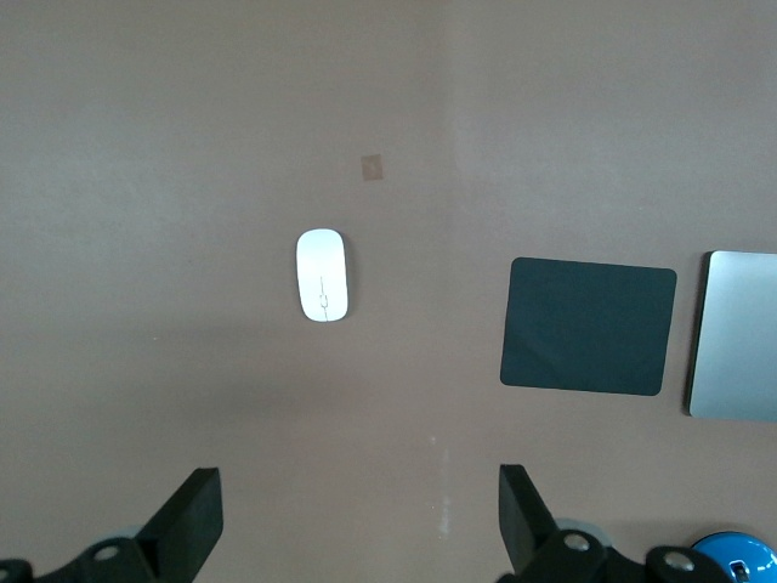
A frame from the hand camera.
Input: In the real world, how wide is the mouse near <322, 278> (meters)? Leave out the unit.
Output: 0.060
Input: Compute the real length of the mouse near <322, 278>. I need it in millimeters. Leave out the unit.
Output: 113
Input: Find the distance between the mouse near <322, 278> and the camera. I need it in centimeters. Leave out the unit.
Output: 57.4
